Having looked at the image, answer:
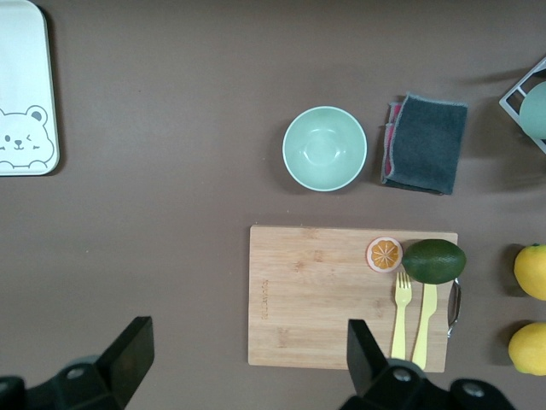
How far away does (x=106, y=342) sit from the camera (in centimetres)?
57.6

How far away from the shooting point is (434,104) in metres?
0.496

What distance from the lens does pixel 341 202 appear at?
0.532 m

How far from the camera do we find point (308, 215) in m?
0.536

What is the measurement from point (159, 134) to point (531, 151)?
0.590 meters

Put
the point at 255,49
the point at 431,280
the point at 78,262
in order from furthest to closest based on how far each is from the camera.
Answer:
the point at 78,262, the point at 255,49, the point at 431,280

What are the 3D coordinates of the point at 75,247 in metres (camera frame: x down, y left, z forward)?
(0.070, 0.340, 0.558)

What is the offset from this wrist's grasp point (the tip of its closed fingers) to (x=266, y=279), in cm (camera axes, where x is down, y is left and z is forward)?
(5.9, 0.3, 37.4)

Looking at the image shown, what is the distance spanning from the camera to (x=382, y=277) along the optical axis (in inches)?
20.77

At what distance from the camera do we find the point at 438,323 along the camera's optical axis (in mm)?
536

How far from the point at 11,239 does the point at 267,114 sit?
19.14 inches

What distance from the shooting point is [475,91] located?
1.655 ft

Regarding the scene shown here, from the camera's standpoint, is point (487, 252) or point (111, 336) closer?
point (487, 252)

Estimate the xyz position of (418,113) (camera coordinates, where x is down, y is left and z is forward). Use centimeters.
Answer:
(-14.1, -21.7, 49.7)

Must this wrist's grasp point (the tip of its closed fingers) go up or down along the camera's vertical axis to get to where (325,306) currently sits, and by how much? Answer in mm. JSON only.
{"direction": "down", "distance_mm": 103}

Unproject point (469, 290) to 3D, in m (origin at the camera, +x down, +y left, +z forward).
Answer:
(0.139, -0.321, 0.540)

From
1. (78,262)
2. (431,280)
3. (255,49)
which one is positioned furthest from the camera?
(78,262)

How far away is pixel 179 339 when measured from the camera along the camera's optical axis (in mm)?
570

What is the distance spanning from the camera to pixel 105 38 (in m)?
0.517

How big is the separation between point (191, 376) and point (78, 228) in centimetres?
32.2

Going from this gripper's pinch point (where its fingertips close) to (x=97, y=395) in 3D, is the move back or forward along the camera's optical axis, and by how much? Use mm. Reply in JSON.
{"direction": "back", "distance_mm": 70}

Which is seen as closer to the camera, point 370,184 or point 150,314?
point 370,184

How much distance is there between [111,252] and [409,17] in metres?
0.607

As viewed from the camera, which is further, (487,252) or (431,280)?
(487,252)

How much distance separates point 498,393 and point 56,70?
65.8cm

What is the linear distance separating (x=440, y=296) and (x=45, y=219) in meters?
0.669

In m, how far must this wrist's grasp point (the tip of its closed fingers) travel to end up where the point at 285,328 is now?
0.408
